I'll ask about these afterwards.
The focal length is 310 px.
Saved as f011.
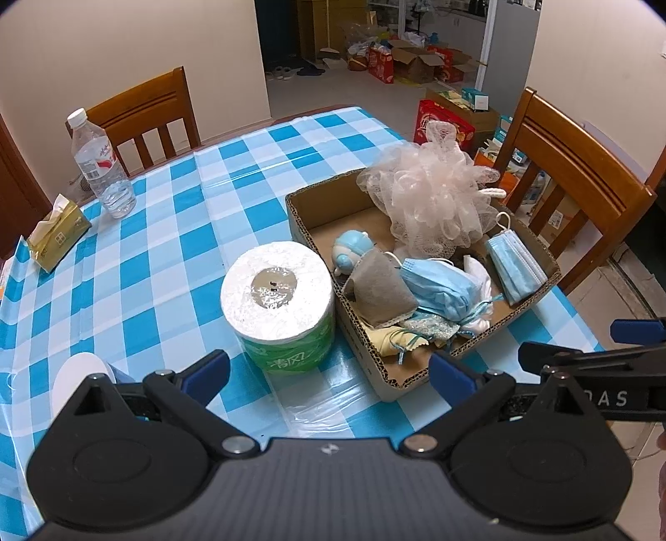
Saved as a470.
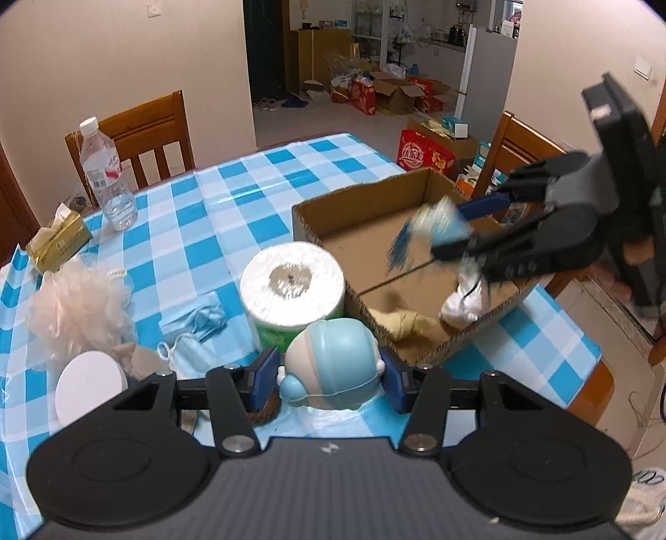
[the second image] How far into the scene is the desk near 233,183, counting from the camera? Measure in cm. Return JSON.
{"value_cm": 57}

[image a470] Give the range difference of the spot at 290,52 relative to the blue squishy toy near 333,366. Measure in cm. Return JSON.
{"value_cm": 287}

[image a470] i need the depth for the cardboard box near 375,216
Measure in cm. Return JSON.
{"value_cm": 47}

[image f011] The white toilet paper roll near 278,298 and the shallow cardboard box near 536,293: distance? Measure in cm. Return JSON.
{"value_cm": 27}

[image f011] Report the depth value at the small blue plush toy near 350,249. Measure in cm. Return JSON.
{"value_cm": 32}

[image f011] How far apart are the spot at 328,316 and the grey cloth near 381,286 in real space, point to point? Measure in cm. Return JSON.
{"value_cm": 7}

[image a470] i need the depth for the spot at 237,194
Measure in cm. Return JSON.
{"value_cm": 54}

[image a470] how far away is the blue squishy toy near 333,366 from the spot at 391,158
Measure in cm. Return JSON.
{"value_cm": 229}

